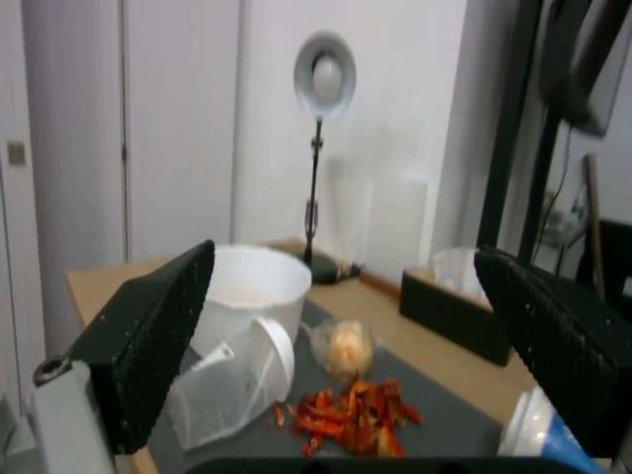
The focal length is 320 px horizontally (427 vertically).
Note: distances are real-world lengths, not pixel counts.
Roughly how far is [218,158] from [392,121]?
0.74 m

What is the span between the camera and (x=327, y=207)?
3.399ft

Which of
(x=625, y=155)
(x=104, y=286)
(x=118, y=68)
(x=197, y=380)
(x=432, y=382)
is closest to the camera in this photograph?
(x=197, y=380)

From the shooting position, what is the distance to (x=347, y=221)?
3.217 feet

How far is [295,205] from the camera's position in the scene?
1.16 meters

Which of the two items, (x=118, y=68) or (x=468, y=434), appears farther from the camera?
(x=118, y=68)

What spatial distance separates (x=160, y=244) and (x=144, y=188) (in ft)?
0.56

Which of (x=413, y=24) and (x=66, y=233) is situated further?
(x=66, y=233)

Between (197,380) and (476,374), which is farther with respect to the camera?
(476,374)

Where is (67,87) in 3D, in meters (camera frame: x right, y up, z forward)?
(-0.767, 0.349, 0.982)

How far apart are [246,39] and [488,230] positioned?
105.2 centimetres

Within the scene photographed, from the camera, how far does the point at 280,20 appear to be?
1.13 m

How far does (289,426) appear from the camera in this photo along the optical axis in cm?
40.2

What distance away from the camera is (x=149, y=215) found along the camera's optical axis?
116.8 centimetres

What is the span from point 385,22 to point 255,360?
746 millimetres

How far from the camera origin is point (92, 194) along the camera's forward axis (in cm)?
106.7

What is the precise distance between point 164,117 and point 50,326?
2.161ft

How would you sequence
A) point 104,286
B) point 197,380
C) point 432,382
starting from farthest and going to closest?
point 104,286 > point 432,382 > point 197,380

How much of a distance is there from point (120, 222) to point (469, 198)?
3.772 ft

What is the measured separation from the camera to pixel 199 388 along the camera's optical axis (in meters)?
0.36

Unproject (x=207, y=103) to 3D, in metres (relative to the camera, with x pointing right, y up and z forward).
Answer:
(-0.412, 0.386, 1.217)

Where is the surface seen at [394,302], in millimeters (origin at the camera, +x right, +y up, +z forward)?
(199, -122, 794)

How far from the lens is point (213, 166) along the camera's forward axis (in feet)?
4.18
